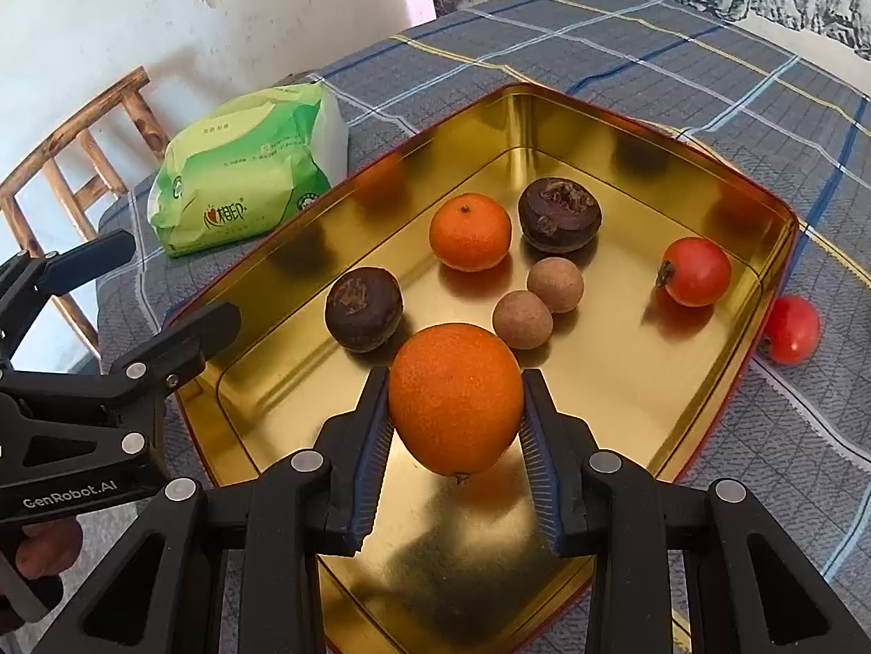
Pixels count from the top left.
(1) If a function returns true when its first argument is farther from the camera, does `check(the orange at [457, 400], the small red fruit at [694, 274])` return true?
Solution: no
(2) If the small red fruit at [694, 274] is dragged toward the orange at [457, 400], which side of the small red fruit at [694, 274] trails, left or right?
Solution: right
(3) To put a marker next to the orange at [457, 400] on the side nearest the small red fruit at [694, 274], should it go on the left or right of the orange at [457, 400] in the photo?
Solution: right
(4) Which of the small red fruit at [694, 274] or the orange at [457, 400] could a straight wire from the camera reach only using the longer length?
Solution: the small red fruit
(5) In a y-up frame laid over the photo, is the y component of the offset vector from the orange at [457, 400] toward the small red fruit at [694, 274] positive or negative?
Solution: positive
